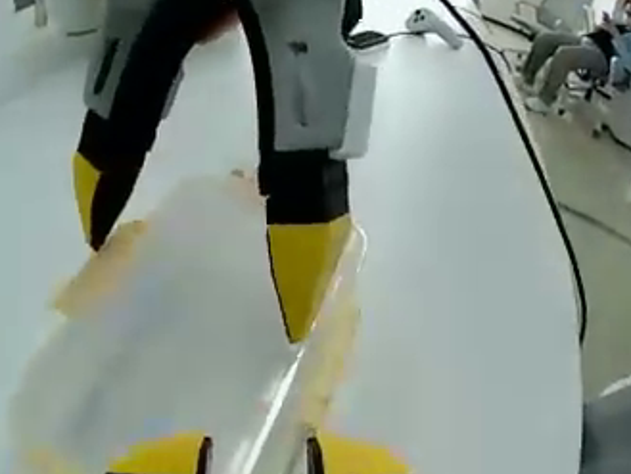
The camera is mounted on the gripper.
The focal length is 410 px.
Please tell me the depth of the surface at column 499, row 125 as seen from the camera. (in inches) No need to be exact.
20 inches

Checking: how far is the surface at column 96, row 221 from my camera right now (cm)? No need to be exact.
17 centimeters

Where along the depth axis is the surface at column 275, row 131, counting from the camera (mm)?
121 millimeters

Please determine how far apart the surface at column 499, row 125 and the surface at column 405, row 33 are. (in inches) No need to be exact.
14 inches

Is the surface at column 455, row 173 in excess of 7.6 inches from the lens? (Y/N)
Y

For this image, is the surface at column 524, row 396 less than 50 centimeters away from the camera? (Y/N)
Y

